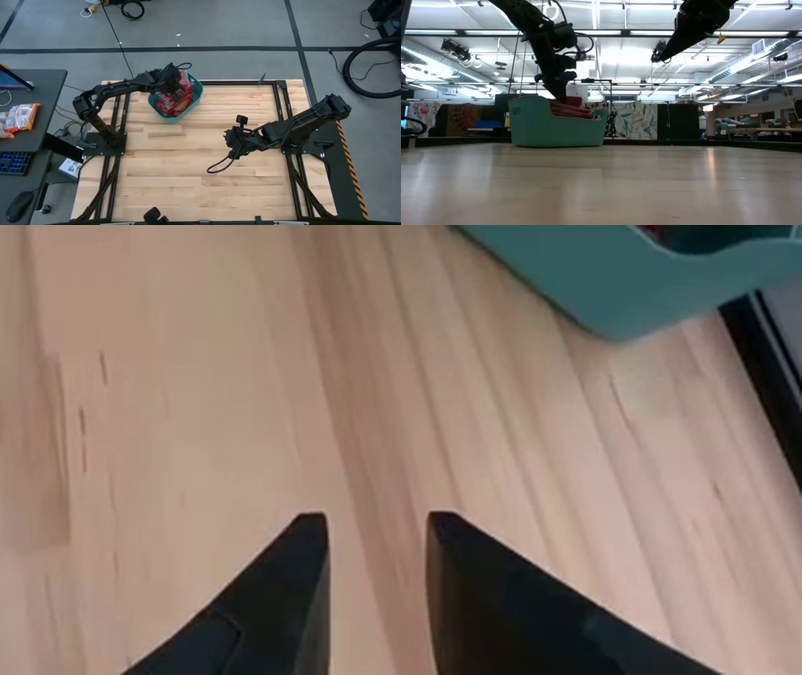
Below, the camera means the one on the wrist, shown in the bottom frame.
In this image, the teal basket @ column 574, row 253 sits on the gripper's right.
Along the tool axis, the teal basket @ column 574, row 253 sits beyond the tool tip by 10.2 inches.
